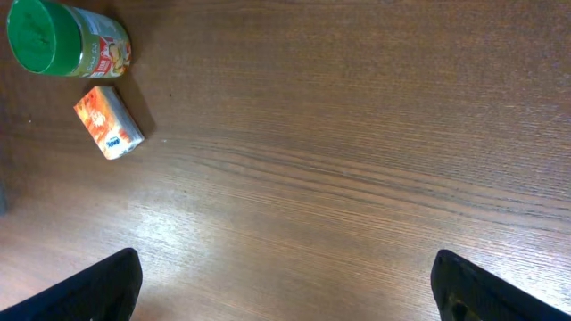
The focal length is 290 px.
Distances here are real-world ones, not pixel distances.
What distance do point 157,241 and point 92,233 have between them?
12.4 cm

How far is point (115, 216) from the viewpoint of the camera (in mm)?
396

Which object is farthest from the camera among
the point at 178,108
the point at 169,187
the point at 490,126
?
the point at 169,187

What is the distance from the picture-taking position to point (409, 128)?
0.245 meters

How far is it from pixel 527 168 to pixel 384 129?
11.0 cm

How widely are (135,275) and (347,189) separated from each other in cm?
21.1

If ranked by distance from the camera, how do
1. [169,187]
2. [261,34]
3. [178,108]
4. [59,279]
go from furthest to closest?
[59,279] > [169,187] > [178,108] > [261,34]

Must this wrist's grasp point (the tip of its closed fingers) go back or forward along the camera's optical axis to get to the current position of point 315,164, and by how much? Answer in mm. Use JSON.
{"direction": "forward", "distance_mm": 186}

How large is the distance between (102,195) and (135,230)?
0.069m

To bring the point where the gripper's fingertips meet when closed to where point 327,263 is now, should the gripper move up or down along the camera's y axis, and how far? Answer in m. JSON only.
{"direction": "down", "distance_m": 0.072}

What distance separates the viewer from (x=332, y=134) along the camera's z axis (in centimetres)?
26.9

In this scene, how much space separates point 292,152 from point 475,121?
0.515ft

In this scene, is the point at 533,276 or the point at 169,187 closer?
the point at 533,276

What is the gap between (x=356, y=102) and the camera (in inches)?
10.07

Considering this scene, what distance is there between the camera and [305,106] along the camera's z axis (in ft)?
0.894

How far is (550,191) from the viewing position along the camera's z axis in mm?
218

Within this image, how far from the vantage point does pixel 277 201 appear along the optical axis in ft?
0.994

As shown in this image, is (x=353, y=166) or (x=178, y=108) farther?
(x=178, y=108)

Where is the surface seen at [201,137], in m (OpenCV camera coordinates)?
(-0.091, -0.025, 0.321)

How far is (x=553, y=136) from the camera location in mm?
211

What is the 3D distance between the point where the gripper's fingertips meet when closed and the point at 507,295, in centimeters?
5.9

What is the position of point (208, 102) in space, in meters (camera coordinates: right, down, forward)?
(-0.080, -0.061, 0.309)

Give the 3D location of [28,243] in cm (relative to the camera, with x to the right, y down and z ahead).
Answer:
(-43.4, 14.3, 48.9)

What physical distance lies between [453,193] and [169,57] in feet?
1.020

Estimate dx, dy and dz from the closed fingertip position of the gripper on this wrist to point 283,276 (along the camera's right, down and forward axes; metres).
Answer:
(0.000, 0.095, 0.225)

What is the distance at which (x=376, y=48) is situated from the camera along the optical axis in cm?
24.1

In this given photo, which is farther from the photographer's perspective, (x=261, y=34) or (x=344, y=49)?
(x=261, y=34)
